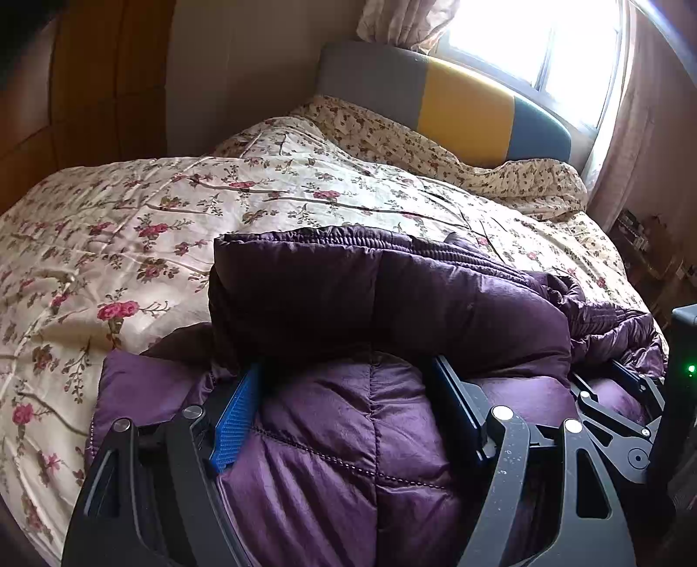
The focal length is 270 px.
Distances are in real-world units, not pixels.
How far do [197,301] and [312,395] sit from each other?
106 millimetres

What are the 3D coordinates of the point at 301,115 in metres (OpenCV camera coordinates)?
(-0.161, -0.600, 0.767)

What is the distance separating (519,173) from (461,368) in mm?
1066

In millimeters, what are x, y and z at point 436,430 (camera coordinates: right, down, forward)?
(30, 48, 81)

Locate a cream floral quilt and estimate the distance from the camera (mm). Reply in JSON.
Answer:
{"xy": [131, 227], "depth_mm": 196}

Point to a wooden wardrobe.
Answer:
(65,87)

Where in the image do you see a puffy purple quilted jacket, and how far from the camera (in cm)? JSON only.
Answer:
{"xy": [392, 297], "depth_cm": 10.6}

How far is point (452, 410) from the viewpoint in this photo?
8.2 cm

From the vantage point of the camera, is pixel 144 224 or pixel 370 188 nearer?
pixel 144 224

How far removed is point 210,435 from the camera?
0.064 meters

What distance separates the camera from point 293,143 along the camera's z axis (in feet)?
1.713

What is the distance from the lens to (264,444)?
7.5 centimetres

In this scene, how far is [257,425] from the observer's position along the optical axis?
0.084 meters

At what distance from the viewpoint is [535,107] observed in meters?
0.726

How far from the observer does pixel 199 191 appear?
25.1 cm

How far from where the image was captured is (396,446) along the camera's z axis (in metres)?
0.071

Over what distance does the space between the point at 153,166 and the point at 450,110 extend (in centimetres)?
92.4

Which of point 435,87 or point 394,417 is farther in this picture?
point 435,87

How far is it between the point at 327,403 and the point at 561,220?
1.206 m
